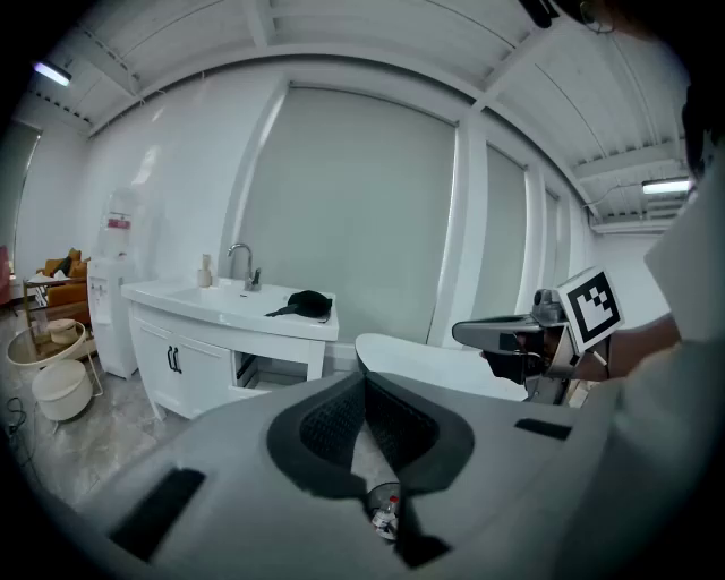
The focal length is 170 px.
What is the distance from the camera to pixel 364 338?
87.9cm

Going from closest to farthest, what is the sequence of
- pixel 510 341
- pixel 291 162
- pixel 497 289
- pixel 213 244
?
pixel 510 341
pixel 213 244
pixel 291 162
pixel 497 289

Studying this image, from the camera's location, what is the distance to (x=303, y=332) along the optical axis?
529 millimetres

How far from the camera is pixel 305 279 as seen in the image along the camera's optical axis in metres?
1.138

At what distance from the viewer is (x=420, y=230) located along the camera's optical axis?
4.021ft

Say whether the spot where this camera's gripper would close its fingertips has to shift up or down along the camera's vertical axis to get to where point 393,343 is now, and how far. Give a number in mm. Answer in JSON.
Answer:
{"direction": "down", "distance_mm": 292}

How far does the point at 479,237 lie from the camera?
3.679 ft

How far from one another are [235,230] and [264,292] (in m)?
0.546

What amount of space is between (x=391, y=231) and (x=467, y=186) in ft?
2.352

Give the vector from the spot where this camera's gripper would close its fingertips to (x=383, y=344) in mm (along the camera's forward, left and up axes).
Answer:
(878, -116, -282)

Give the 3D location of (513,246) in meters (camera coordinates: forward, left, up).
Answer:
(1.376, -1.529, 0.432)

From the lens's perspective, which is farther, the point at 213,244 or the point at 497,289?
the point at 497,289

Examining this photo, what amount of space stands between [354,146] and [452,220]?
96.3 cm

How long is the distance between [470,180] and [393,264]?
91.6 cm

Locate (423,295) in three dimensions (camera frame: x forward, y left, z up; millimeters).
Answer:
(1280, -467, -48)

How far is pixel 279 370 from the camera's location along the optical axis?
0.826 m

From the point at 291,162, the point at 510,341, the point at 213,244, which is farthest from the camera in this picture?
the point at 291,162

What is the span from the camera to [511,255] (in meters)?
1.377

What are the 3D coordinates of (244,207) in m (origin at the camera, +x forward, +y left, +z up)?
(1.008, 0.842, 0.578)

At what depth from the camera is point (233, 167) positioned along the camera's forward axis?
0.813 meters

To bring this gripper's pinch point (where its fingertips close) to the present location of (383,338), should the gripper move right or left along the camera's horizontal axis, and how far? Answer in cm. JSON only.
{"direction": "right", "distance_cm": 12.1}

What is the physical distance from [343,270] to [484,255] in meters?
1.217

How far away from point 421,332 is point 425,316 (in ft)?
0.437

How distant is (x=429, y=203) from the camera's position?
47.83 inches

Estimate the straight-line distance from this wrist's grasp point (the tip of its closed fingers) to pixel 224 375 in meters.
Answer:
0.717

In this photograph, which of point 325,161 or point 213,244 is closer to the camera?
point 213,244
